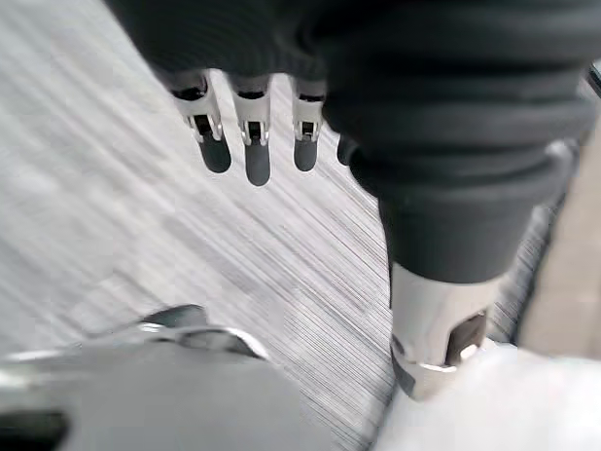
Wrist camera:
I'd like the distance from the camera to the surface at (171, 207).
55.6cm

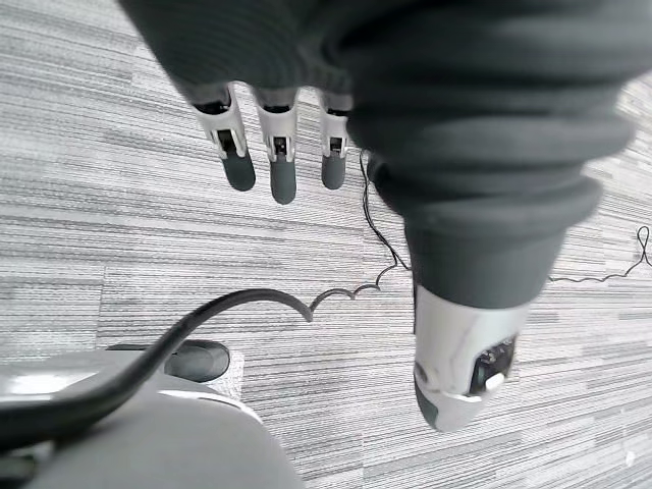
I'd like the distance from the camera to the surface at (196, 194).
58.6cm

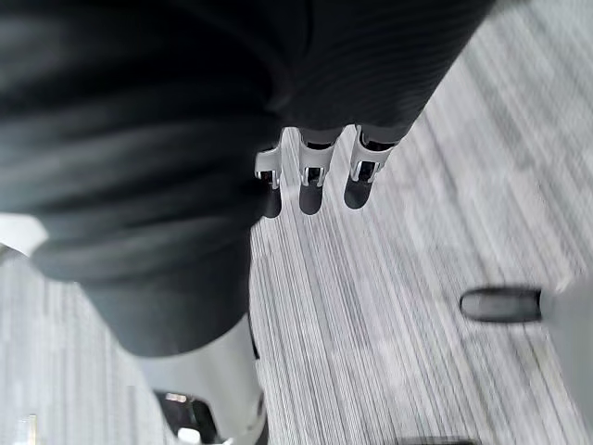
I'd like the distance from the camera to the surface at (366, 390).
56.6cm

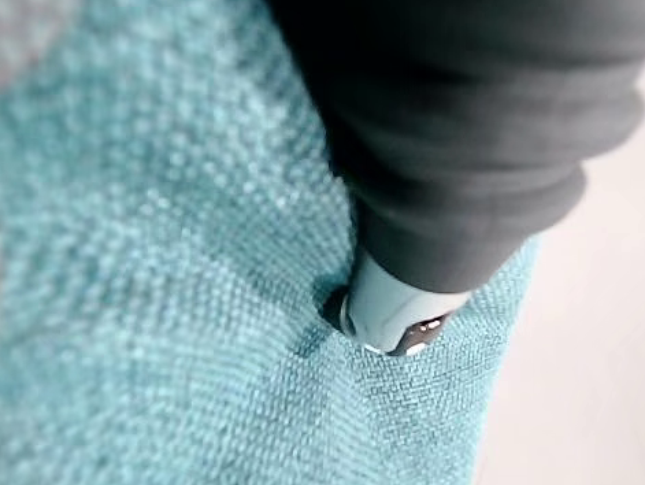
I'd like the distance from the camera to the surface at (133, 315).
6.2cm

